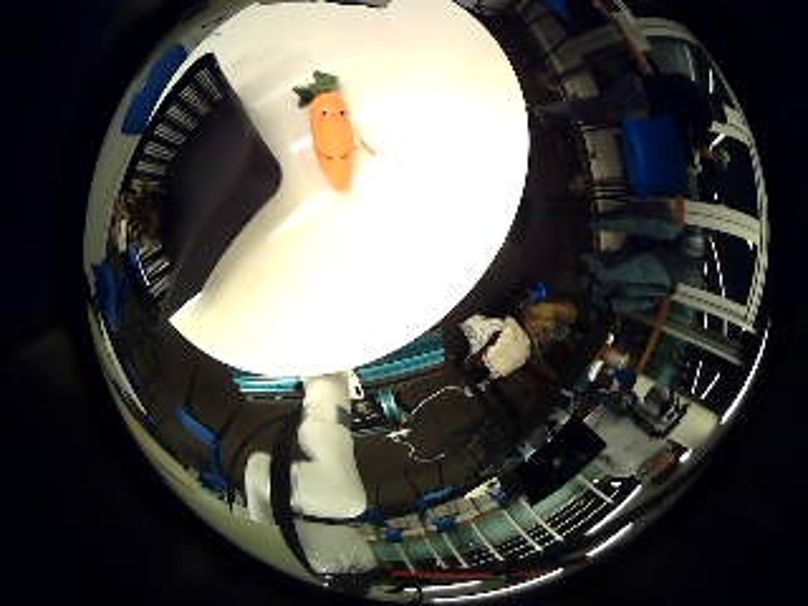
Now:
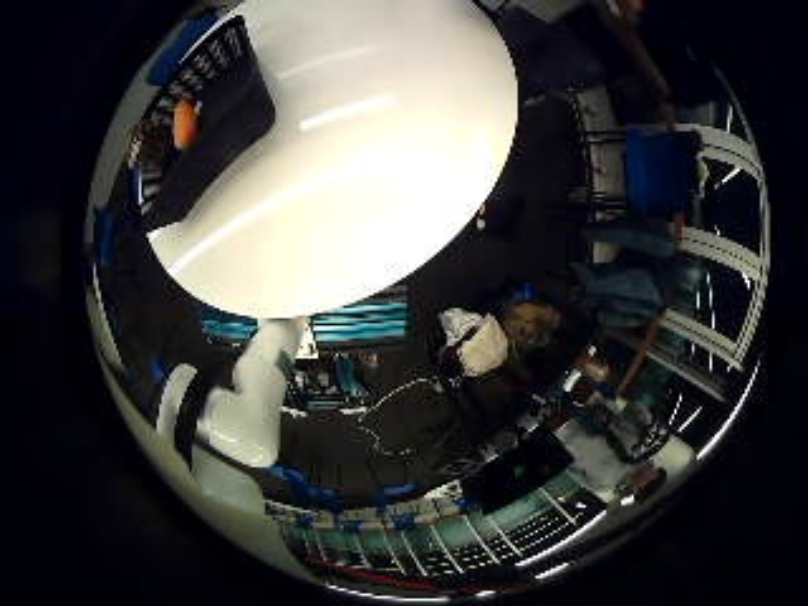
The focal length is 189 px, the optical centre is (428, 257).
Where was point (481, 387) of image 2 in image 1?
[508, 387]
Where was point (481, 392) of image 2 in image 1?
[508, 392]
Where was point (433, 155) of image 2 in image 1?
[457, 196]
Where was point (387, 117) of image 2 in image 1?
[406, 161]
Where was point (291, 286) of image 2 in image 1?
[336, 345]
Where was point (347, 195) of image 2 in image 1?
[379, 252]
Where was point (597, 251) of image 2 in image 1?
[603, 239]
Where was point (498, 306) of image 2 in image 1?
[517, 308]
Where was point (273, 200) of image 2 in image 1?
[302, 267]
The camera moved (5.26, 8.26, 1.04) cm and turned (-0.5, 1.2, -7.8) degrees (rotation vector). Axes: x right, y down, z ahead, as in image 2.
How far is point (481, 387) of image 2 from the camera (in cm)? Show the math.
Match in image 1: (508, 387)
Lens distortion: too large to triangulate
Depth by eye ≈ 151.1 cm
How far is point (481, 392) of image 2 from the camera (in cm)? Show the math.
Match in image 1: (508, 392)
Lens distortion: too large to triangulate
Depth by eye ≈ 150.6 cm
